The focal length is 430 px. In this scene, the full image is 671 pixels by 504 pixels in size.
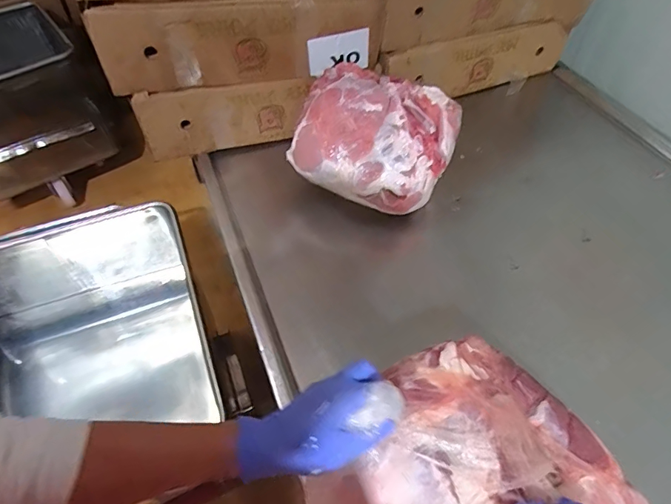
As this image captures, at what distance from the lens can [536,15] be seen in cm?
112.9

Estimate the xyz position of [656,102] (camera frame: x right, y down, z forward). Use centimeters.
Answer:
(92.3, -42.9, 124.6)

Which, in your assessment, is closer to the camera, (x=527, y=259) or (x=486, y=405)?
(x=486, y=405)

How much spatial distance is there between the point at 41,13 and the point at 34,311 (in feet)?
5.29

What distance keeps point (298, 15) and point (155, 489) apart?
2.737 ft

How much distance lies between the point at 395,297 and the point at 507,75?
2.518 ft

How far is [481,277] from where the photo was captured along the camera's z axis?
88.2 centimetres

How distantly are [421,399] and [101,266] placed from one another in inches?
41.78

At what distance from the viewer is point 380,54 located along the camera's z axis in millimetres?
1047

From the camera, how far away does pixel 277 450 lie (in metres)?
0.41

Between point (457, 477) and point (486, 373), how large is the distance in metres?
0.14

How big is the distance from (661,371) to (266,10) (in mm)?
981

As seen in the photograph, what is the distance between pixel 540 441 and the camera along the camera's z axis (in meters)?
0.51

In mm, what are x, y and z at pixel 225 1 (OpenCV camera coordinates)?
(-205, -468, 810)

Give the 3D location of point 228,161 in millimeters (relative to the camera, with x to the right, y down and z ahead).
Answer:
(-273, -231, 1104)

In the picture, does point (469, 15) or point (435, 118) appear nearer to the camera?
point (435, 118)

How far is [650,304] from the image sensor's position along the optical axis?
0.83 meters

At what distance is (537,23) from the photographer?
1.15 metres

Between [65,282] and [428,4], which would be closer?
[428,4]

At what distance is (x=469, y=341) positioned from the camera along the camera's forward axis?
596 mm

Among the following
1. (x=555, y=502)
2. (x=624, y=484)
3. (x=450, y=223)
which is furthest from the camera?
(x=450, y=223)

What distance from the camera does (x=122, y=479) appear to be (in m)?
0.38

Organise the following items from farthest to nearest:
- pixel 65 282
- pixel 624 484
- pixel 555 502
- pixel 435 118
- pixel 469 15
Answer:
pixel 65 282 → pixel 469 15 → pixel 435 118 → pixel 624 484 → pixel 555 502
